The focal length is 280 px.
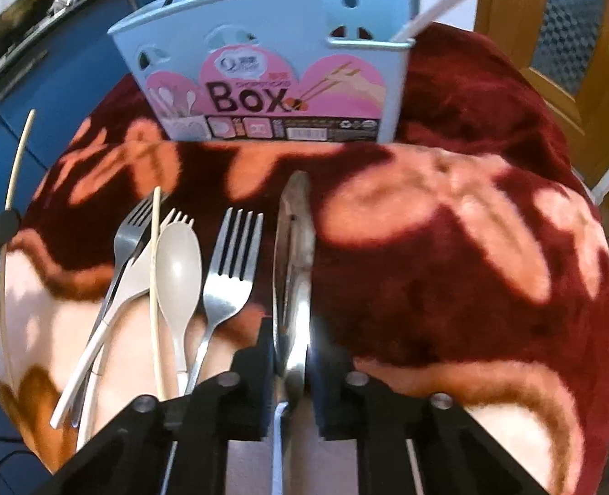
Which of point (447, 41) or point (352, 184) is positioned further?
point (447, 41)

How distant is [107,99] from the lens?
0.937 feet

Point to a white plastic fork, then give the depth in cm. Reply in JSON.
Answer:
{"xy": [124, 294], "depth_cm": 13.2}

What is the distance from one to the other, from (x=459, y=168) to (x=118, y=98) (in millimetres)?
399

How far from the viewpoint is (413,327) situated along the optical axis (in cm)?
11.5

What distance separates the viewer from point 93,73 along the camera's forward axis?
0.39 metres

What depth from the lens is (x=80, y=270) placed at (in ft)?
0.51

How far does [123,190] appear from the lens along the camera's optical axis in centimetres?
18.0

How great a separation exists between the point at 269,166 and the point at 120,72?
1.937 ft

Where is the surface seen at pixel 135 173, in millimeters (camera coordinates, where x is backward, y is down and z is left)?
(-186, -59, 132)

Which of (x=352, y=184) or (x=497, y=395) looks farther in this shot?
(x=352, y=184)

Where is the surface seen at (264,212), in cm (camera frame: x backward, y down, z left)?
(-15.2, -1.9, 2.2)

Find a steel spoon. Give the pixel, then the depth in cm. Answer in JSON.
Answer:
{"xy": [294, 248], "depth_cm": 11.8}

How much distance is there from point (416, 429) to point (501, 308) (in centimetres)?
8.4

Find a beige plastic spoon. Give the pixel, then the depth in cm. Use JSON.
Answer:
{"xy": [178, 267], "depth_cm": 13.5}

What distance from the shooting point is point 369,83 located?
13.5cm

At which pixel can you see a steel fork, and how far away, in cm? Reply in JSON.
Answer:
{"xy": [229, 272], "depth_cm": 13.2}

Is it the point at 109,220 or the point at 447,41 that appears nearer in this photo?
the point at 109,220

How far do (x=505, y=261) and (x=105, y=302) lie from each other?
0.23 m

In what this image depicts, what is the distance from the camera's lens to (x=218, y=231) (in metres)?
0.15

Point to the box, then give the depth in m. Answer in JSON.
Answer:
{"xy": [260, 58], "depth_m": 0.127}

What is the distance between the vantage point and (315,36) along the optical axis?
11.1 centimetres

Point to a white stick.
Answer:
(435, 12)
